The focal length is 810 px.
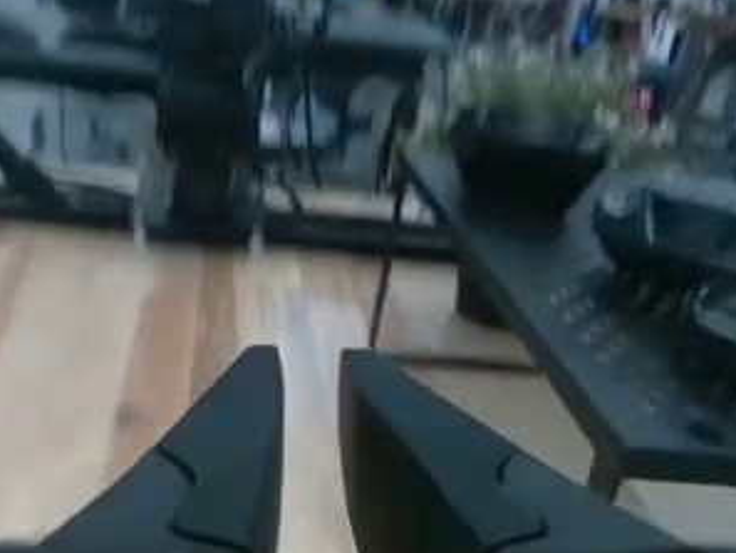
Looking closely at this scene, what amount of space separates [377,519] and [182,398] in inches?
16.68

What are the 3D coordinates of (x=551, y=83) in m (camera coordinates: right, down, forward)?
(0.133, -0.145, 0.626)

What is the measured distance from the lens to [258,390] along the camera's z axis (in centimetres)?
9.0

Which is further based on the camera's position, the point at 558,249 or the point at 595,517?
the point at 558,249

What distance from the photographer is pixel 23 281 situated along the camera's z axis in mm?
586

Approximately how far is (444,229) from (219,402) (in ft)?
1.220

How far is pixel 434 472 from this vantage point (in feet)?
0.239

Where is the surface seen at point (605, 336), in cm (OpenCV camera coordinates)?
(9.2, 2.3, 33.9)

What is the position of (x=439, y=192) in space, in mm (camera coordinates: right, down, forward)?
(40, -50, 486)

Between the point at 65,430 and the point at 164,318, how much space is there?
15.2 centimetres

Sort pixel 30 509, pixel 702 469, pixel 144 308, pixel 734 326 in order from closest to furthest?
pixel 702 469, pixel 734 326, pixel 30 509, pixel 144 308

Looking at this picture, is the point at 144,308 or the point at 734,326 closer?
the point at 734,326

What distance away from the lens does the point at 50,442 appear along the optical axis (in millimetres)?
428

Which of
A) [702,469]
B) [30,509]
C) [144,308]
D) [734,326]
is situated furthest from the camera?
[144,308]

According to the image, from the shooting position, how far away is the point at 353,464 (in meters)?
0.098

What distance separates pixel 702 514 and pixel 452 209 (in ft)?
0.753

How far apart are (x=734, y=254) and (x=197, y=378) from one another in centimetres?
31.1

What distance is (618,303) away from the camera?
1.229ft

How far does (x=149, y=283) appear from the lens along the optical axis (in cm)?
62.5

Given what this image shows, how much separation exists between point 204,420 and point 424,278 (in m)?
0.671

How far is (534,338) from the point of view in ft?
1.090

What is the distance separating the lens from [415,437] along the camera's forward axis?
0.080 metres

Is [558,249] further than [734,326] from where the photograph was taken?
Yes
